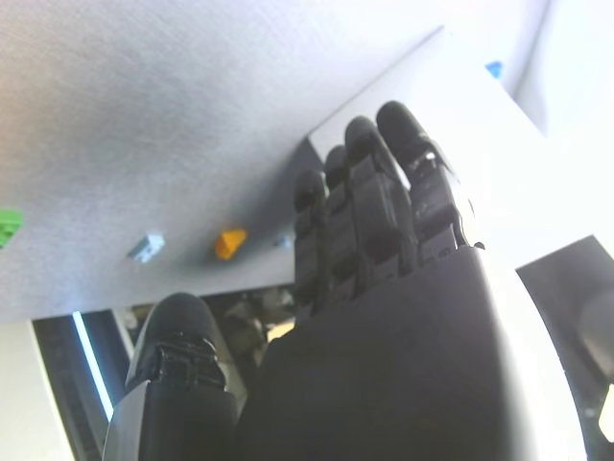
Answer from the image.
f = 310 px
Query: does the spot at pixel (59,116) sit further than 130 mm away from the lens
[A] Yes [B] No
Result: [A]
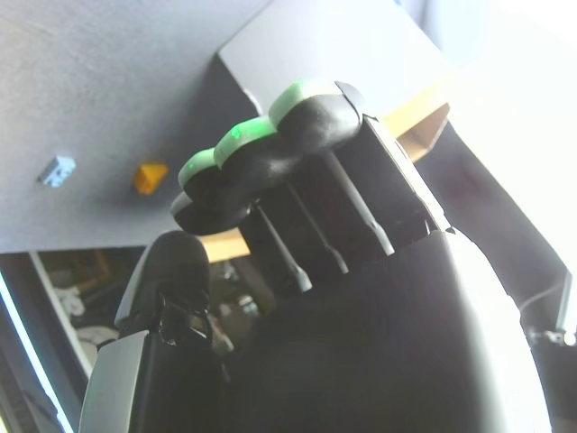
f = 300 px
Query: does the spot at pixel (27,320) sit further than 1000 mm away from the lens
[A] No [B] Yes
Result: [A]
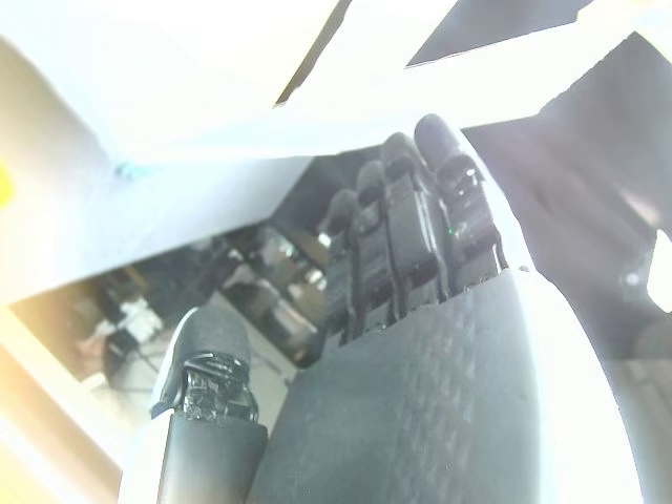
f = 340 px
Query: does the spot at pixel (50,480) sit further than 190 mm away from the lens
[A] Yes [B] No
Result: [A]
